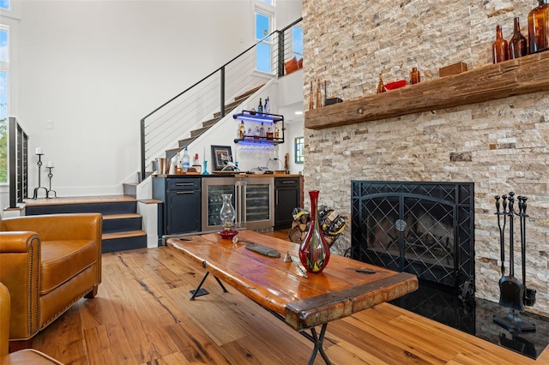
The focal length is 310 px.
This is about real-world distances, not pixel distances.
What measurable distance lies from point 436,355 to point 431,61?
2295mm

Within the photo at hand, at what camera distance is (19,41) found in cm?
471

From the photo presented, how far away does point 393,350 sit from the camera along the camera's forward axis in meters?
1.70

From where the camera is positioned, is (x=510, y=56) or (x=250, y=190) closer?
(x=510, y=56)

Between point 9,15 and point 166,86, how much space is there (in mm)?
2389

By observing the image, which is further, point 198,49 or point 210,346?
point 198,49

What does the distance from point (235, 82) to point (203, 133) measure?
2107 millimetres

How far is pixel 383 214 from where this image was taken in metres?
3.05

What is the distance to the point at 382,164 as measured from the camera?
10.0ft

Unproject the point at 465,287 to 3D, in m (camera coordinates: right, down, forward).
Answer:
(1.42, 0.78, 2.33)

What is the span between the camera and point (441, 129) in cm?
261

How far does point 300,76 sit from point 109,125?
3.45 meters

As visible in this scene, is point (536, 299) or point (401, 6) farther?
point (401, 6)

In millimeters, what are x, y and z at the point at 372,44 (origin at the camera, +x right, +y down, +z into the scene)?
(1003, -1407, 3207)

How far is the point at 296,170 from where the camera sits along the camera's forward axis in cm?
695

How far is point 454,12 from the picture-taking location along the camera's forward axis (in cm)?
256

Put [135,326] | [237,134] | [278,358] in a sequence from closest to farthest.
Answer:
[278,358], [135,326], [237,134]

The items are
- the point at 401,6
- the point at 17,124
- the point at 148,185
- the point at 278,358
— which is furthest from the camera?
the point at 148,185

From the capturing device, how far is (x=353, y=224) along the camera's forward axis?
130 inches

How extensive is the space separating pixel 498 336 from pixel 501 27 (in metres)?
2.10

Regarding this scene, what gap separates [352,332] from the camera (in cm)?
190

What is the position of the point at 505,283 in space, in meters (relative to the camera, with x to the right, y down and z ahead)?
(1.47, 0.64, 2.00)

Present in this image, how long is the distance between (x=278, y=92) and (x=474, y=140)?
167 inches
